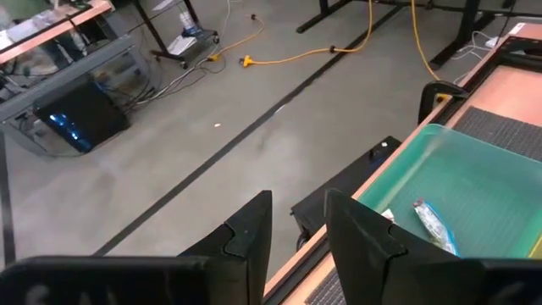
What's the camera depth reading for point <478, 167> (meters)? Number only.
0.432
Measure the straight-line distance from point <421, 134> to point <92, 144>. Use meters. Number only.
2.414
Roughly how far is point <25, 96> from point <478, 167> in the actual scene (meters)? Number only.
2.652
Tell me if point <441, 197> is nearer to the camera than 0.2 metres.
No
